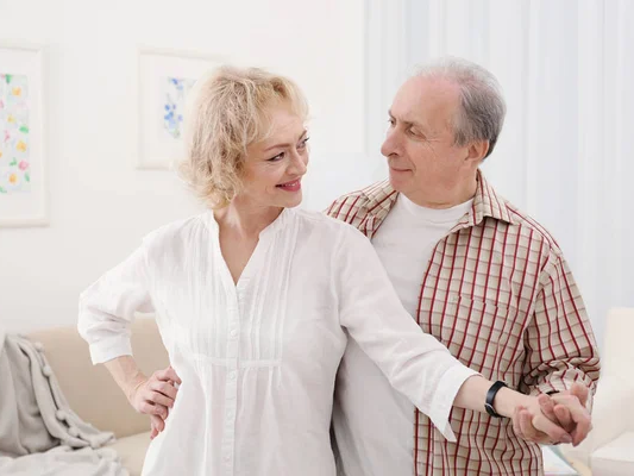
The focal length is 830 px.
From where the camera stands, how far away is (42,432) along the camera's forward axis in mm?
3420

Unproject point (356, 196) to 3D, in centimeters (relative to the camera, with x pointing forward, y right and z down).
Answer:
(185, 9, -9)

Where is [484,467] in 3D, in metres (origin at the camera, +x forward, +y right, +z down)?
(1.68, 0.34, 0.46)

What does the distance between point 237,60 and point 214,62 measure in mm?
152

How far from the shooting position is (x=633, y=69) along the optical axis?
12.4 ft

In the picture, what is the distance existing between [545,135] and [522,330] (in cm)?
250

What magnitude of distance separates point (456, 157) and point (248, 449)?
28.9 inches

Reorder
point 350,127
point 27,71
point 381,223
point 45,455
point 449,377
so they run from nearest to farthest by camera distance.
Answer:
point 449,377 < point 381,223 < point 45,455 < point 27,71 < point 350,127

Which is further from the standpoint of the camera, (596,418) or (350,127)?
(350,127)

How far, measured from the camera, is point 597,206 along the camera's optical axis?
12.8ft

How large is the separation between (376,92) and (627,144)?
1611mm

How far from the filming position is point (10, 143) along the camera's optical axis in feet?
12.7

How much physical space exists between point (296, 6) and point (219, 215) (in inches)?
140

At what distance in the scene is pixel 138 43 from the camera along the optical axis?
4251 mm

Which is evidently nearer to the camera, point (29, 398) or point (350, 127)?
point (29, 398)

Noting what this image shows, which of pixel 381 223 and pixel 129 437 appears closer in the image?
pixel 381 223

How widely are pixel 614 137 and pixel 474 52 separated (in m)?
0.84

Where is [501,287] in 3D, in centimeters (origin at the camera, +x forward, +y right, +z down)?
(168, 37, 10)

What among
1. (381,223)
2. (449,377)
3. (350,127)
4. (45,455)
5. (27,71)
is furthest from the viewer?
(350,127)

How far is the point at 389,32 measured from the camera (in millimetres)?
4799

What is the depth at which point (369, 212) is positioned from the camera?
1826 mm

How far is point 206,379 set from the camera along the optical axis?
1.52 meters

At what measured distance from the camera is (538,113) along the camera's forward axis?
3.99 meters
